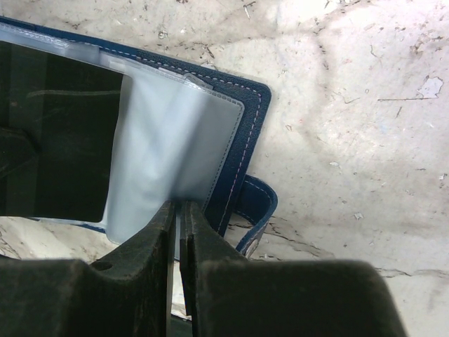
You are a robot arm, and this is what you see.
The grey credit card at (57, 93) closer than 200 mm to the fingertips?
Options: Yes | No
Yes
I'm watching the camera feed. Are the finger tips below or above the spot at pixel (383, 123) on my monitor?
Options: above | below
below
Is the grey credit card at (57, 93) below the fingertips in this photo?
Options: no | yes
no
